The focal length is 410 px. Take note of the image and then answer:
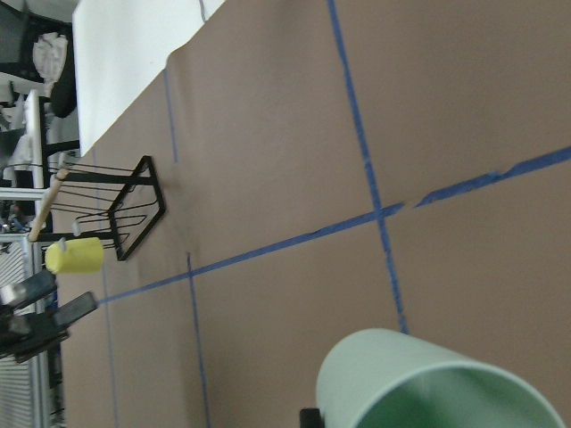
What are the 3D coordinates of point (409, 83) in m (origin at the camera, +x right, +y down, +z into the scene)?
(0.124, -0.131, 0.419)

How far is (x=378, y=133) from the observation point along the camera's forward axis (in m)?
0.445

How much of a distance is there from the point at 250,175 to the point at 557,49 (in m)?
0.394

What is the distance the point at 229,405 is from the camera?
64.1 centimetres

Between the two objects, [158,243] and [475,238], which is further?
[158,243]

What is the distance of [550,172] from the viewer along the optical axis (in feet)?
1.078

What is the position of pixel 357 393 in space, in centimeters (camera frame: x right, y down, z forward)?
(2.8, 7.2, 16.3)

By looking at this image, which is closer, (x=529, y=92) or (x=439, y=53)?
(x=529, y=92)

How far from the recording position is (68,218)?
122.9 centimetres

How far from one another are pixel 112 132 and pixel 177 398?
2.023 feet

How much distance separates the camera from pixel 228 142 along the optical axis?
25.31 inches

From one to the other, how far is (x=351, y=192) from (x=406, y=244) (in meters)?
0.089

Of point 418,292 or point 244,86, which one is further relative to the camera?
point 244,86

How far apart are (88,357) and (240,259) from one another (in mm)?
724

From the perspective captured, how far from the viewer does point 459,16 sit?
1.254 ft

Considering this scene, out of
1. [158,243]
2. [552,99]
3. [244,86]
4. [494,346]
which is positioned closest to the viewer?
[552,99]

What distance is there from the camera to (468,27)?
375 mm

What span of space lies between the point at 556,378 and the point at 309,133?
1.164ft

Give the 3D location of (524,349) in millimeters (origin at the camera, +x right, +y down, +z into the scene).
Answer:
(198, 114, 343)

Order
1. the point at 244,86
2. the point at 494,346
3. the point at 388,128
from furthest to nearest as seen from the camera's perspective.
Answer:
the point at 244,86
the point at 388,128
the point at 494,346

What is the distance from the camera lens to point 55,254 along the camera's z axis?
775 mm

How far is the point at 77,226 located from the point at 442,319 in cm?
59.7

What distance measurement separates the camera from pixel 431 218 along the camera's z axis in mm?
401
